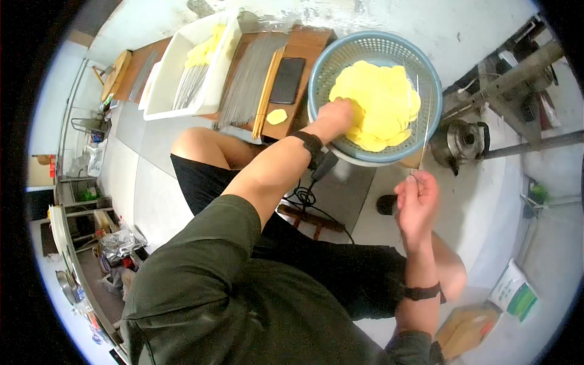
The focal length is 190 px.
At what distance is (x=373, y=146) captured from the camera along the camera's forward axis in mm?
467

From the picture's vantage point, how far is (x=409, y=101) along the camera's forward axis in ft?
1.385

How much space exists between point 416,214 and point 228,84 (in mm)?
627

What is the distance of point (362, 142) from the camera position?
1.569 ft

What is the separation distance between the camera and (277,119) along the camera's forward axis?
1.594ft

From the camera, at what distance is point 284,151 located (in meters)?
0.296

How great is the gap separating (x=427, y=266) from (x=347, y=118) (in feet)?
1.134

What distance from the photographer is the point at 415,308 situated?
25.6 centimetres

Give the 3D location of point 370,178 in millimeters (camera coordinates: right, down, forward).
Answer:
(244, -23, 760)

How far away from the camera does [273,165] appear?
0.282 metres

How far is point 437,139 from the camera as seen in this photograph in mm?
628

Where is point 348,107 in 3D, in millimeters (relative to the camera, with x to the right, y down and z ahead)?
(86, -182, 414)

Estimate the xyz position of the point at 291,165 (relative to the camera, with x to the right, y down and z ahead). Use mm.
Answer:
(-35, -29, 304)

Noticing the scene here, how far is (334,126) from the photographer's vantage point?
37.4 centimetres
